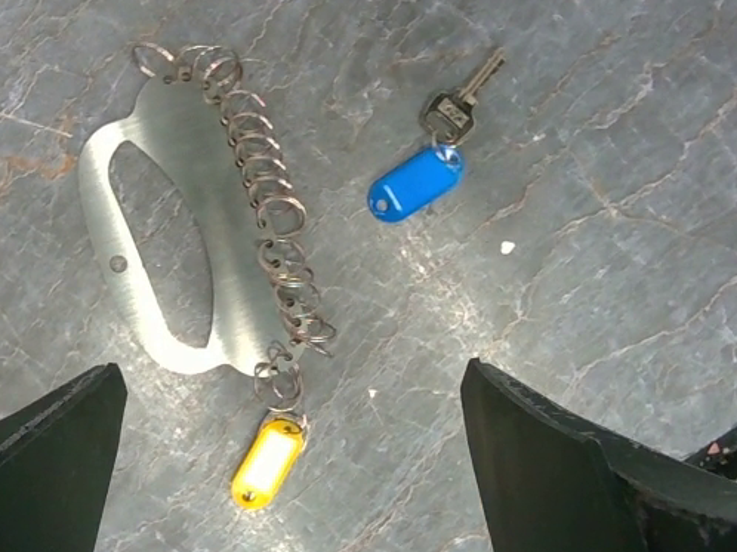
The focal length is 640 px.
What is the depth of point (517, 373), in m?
0.325
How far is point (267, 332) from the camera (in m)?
0.311
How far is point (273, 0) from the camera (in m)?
0.295
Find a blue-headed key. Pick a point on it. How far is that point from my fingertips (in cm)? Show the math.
Where the fingertips would meet: pixel (292, 380), depth: about 14.9 cm
Blue-headed key: pixel (426, 173), depth: about 30.3 cm
Ahead = object depth - fingertip depth = 30.3 - 14.9 = 15.4 cm
Right of the fingertips: about 6.2 cm
Down from the fingertips: about -7.9 cm
Straight-line distance = sqrt(ahead^2 + right^2 + down^2) = sqrt(15.4^2 + 6.2^2 + (-7.9)^2) = 18.4 cm
